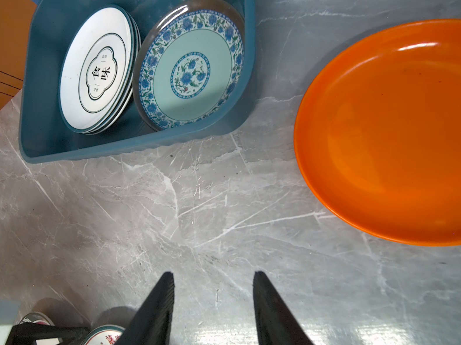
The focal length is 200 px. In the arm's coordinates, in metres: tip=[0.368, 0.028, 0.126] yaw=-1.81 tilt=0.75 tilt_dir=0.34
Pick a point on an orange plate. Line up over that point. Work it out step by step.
Orange plate: at (394, 130)
Where the gripper would land: (262, 238)
Offset right in the image ≈ 0.108 m
Offset up in the image ≈ 0.085 m
Image right, in the arm's axes = (cos(yaw), sin(yaw)) = (cos(-1.81), sin(-1.81)) = (-0.237, -0.972)
Image up, in the arm's axes = (-sin(yaw), cos(yaw)) = (0.972, -0.237)
Move = offset right · image right + offset up · image up = 0.108 · (-0.237, -0.972) + 0.085 · (0.972, -0.237) = (0.057, -0.125) m
New position = tip + move = (0.368, 0.028) + (0.057, -0.125) = (0.425, -0.097) m
Length of the move = √(0.057² + (-0.125)²) = 0.137 m
Lined up before the move (within 0.02 m)? 0.137 ≥ 0.02, so no
